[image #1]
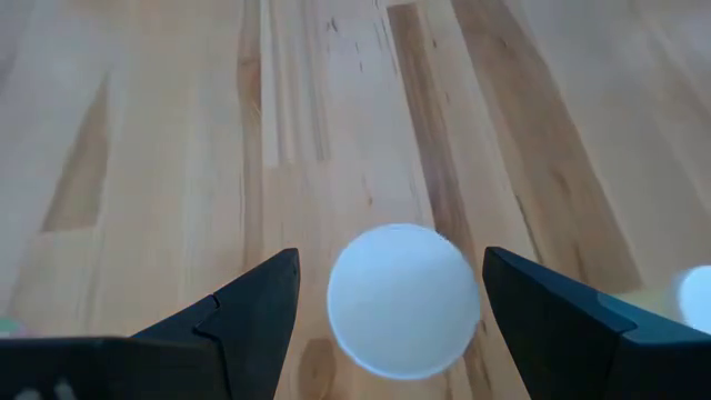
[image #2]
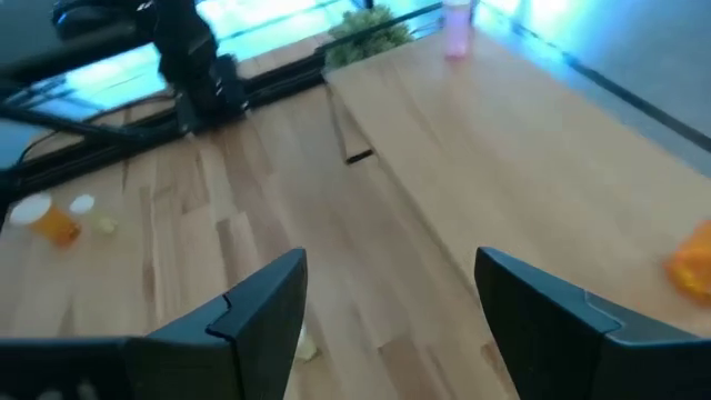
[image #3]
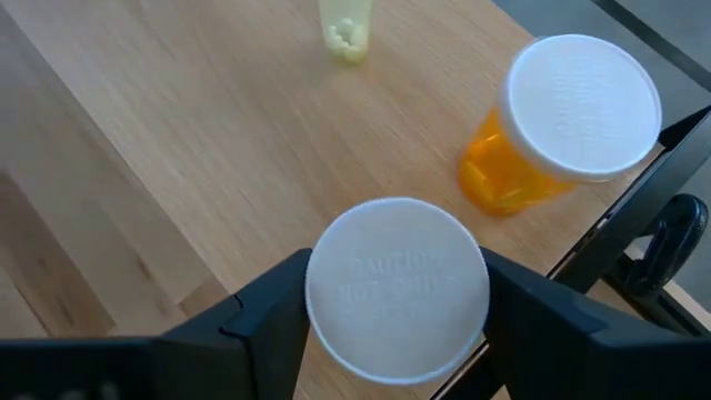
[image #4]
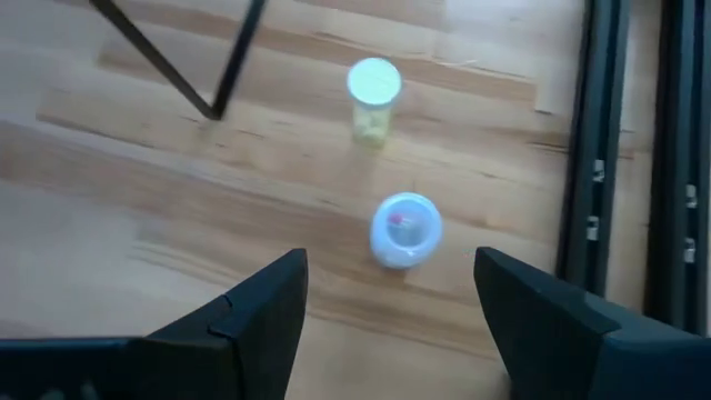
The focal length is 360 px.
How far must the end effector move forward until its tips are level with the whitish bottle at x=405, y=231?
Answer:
55 mm
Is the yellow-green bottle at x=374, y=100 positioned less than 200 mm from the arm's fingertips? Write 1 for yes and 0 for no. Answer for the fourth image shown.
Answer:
1
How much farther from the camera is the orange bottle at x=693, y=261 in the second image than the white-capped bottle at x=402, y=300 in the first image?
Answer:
101 mm
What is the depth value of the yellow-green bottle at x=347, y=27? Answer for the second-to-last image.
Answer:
166 mm
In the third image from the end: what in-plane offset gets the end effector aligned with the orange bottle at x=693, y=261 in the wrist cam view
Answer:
180 mm to the right, 50 mm down
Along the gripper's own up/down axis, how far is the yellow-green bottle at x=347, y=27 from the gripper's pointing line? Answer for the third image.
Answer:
73 mm up
